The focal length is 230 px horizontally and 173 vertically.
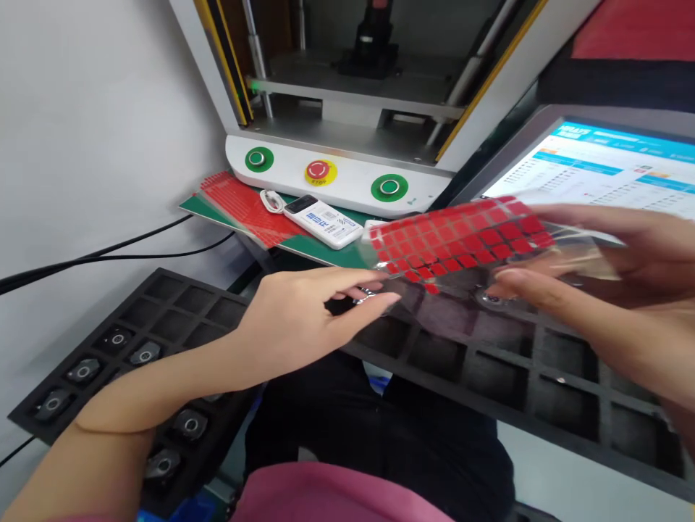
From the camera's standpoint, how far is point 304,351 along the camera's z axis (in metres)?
0.129

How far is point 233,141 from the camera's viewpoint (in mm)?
406

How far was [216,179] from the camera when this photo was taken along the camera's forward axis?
0.458 meters

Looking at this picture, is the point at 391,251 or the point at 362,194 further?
the point at 362,194

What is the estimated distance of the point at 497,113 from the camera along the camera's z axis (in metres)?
0.289

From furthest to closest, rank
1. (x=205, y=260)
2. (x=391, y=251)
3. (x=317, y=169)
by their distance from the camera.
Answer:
(x=205, y=260) > (x=317, y=169) > (x=391, y=251)

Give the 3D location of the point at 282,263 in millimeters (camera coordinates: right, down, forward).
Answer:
(-224, 10, 772)

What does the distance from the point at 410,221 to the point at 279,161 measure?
36.3cm

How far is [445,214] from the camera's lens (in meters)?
0.144

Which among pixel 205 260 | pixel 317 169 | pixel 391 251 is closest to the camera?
pixel 391 251

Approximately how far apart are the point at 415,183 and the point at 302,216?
0.639 feet

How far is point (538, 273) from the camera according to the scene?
0.128 meters

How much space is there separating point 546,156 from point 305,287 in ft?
1.187

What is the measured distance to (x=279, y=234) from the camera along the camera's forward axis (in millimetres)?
401

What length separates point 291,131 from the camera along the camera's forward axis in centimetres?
40.8

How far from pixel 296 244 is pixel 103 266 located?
476 millimetres

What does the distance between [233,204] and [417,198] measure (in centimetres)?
33.5

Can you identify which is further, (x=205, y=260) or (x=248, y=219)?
(x=205, y=260)

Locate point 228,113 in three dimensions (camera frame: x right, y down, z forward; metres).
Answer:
(-0.201, -0.328, 0.364)

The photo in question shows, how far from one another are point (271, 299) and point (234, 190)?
42.0 centimetres

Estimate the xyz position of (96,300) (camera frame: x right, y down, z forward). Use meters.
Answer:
(-0.556, 0.117, 0.433)

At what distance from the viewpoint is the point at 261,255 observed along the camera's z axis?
0.730m
